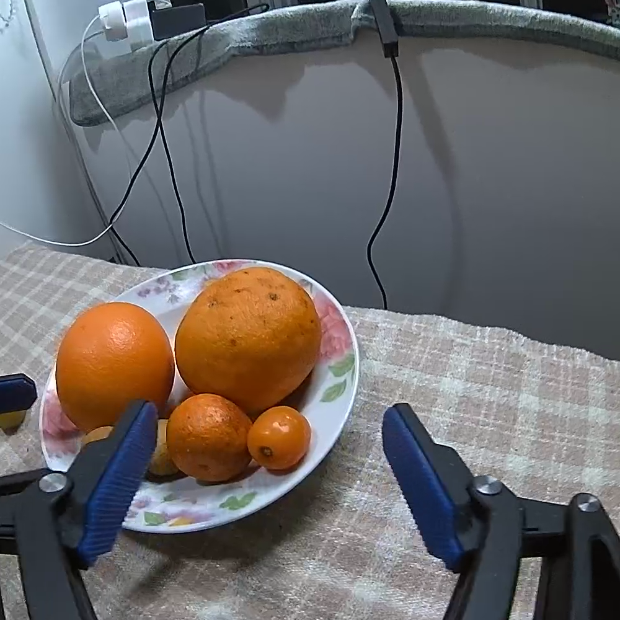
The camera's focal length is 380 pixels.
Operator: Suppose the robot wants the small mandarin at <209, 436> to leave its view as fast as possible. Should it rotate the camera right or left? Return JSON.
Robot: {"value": "right"}
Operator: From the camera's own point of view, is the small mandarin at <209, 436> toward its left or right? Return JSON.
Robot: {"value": "left"}
